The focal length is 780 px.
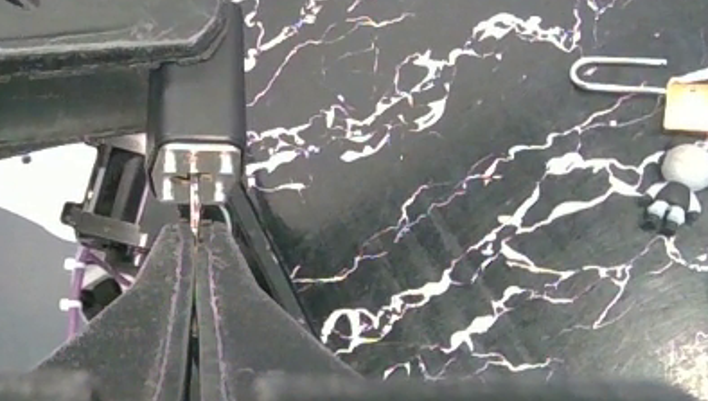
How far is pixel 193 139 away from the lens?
0.451 feet

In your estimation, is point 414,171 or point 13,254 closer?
point 414,171

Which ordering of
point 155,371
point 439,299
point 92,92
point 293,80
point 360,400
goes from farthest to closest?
1. point 293,80
2. point 439,299
3. point 92,92
4. point 155,371
5. point 360,400

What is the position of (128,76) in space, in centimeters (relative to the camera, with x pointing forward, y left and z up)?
(17.1, 5.1, 2.8)

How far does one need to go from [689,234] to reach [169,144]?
41.0 cm

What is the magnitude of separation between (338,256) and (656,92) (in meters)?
0.217

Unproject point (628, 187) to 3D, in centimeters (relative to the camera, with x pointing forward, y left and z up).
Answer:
(49.7, -15.8, 0.9)

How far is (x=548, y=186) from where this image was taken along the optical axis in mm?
507

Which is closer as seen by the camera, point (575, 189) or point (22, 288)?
point (575, 189)

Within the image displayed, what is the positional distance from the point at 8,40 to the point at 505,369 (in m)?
0.403

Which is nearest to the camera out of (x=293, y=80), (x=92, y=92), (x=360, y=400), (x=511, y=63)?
(x=360, y=400)

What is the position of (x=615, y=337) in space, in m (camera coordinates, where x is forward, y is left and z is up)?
(0.476, -0.142, -0.075)

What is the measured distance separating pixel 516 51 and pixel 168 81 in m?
0.429

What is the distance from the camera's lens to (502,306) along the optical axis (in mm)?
494

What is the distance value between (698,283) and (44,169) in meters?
0.367

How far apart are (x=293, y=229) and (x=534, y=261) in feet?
0.504

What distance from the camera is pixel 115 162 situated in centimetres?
41.7

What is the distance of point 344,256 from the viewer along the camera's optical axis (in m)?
0.525

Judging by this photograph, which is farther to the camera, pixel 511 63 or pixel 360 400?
pixel 511 63

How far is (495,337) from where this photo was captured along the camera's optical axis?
48.9 cm

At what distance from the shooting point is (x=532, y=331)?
486 mm

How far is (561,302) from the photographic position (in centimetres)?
48.7

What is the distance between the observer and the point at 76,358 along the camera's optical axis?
8.1 cm
